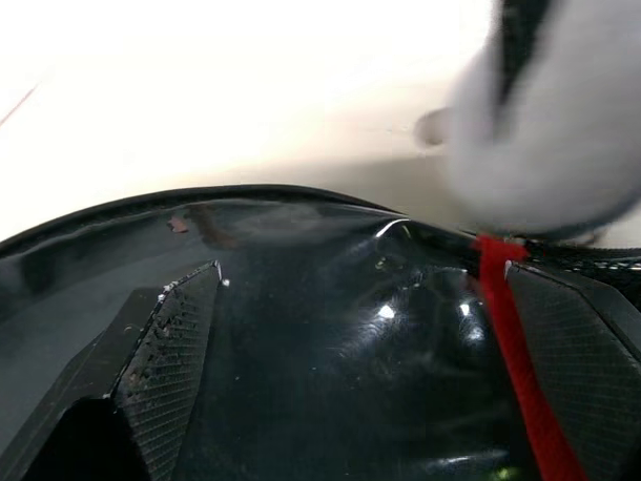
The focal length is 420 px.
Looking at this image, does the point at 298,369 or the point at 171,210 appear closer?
the point at 298,369

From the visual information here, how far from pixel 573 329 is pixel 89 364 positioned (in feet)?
0.262

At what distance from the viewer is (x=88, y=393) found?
2.20 inches

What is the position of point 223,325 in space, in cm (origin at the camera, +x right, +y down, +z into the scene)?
(-2.4, 2.1, 10.0)

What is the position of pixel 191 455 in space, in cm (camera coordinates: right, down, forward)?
(-2.6, 4.3, 8.2)

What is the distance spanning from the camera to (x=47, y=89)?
0.207 metres

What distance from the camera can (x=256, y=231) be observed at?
0.119 meters

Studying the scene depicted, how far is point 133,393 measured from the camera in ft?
0.198

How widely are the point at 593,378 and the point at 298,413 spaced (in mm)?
56

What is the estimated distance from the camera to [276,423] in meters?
0.086

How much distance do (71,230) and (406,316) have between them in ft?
0.308

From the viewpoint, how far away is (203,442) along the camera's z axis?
0.275ft

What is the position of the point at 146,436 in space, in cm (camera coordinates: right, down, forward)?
(-2.7, 3.0, 6.3)

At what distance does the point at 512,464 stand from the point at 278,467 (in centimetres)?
4.6

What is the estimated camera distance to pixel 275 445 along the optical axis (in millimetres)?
84

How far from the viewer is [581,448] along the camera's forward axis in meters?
0.069

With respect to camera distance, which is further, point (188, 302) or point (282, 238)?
point (282, 238)

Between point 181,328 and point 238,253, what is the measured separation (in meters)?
0.039

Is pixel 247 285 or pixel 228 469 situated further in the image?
pixel 247 285

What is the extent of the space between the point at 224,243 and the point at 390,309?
0.161ft

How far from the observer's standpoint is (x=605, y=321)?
0.065m
